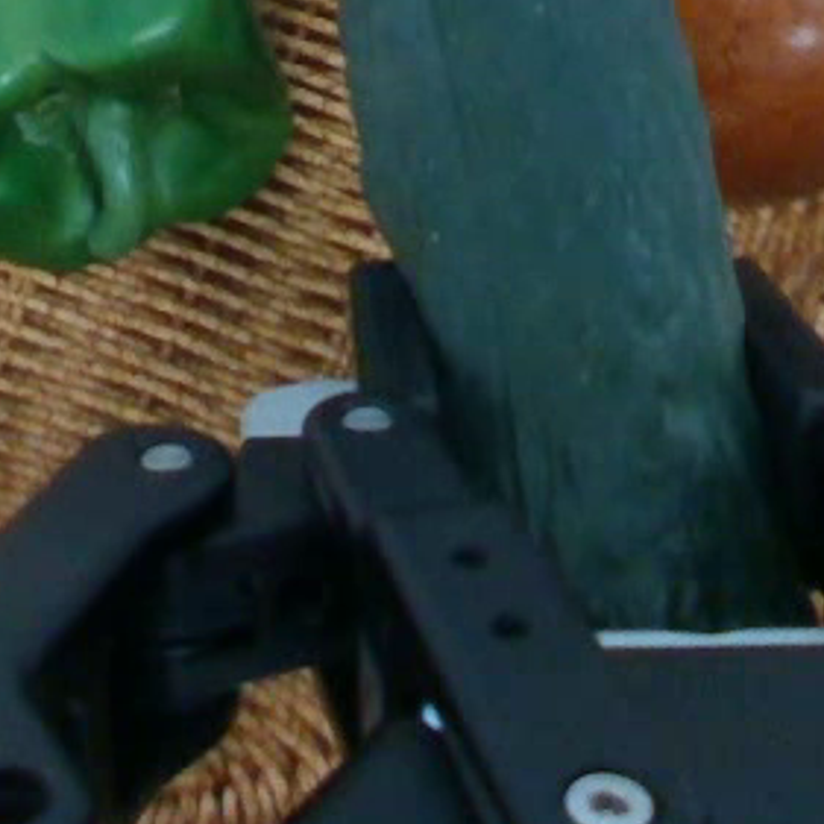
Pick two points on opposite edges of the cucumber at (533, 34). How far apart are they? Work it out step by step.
Actual size ≈ 3.2 cm
Endpoints: (350, 72), (669, 7)
Size in the image = √((669 - 350)² + (72 - 7)²) = 326 px
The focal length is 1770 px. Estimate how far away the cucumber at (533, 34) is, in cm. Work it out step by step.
Depth = focal length × actual size / size in the image = 1770 × 3.2 / 326 = 17.4 cm
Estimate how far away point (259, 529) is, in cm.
13.7
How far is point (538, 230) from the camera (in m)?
0.162
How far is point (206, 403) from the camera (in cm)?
30.8
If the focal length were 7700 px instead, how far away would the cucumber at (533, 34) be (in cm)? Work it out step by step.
Depth = focal length × actual size / size in the image = 7700 × 3.2 / 326 = 75.6 cm
